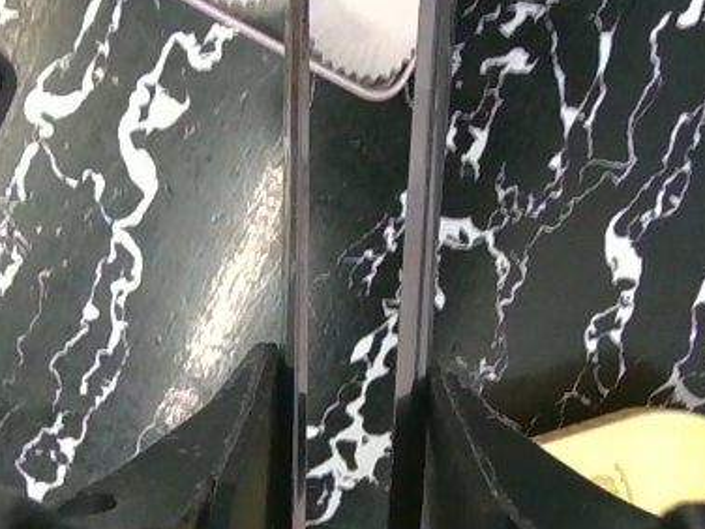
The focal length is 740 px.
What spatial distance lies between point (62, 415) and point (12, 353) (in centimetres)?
3.7

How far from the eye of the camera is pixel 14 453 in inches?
13.94

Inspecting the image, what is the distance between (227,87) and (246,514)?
0.265 m

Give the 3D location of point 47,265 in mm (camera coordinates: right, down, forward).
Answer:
(-137, 0, 332)

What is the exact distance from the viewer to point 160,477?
8.1 cm

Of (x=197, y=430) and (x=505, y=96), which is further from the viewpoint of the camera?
(x=505, y=96)

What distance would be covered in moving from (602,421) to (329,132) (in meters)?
0.179

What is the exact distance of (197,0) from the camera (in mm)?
257

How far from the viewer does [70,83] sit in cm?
31.4

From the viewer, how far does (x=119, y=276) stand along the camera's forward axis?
1.097 feet

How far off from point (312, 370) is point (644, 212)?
170 mm

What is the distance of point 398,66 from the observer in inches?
11.17

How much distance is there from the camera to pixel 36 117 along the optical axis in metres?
0.316

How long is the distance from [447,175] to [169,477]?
0.858 feet

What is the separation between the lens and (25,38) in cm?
30.9

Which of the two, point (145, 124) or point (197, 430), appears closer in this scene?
point (197, 430)

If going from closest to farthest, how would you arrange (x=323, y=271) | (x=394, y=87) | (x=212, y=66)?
(x=394, y=87) → (x=212, y=66) → (x=323, y=271)

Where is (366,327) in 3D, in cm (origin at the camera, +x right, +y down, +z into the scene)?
(0.7, 2.9, 34.4)

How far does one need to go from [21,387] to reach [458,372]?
0.678 ft

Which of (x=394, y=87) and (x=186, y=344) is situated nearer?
(x=394, y=87)

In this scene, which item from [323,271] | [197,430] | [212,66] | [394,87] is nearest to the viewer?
[197,430]

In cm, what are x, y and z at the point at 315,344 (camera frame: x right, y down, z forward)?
(-1.7, 3.7, 34.5)

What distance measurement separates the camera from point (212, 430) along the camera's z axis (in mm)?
97
